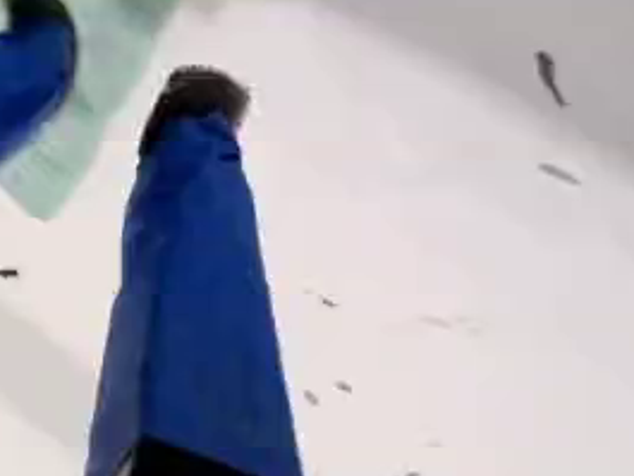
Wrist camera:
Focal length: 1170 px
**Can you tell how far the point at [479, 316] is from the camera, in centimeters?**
The depth is 23.4 centimeters.

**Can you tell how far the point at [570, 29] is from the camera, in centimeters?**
The depth is 19.6 centimeters.

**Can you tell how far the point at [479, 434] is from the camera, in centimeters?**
The depth is 25.1 centimeters.

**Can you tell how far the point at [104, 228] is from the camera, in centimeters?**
The depth is 26.0 centimeters.

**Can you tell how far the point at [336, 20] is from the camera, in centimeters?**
The depth is 21.0 centimeters.

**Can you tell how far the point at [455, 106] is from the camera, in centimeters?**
The depth is 21.1 centimeters.

